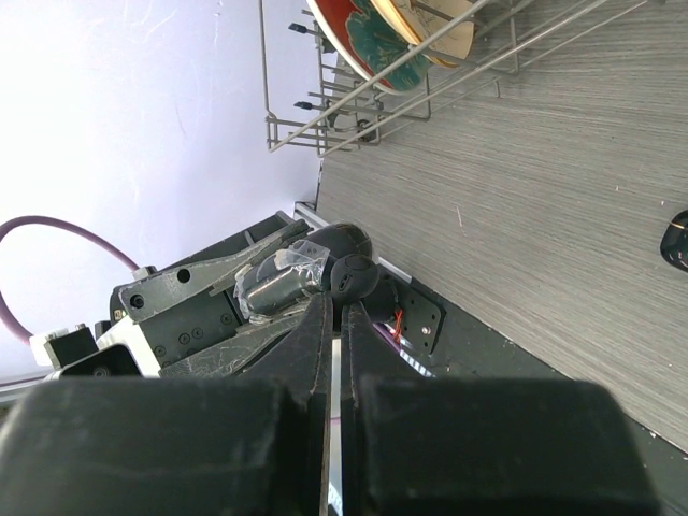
distance camera the surface at <272, 77>
Report lengths in centimetres.
Answer:
It's about 68.3cm away.
I want to know how far the surface at <54, 229> is from the camera. Report lengths in centimetres.
Answer:
That's 61.0cm.
Compute the depth of the surface at <653, 397> in camera coordinates. Report lengths in centimetres.
Answer:
The surface at <653, 397> sits about 33.1cm away.
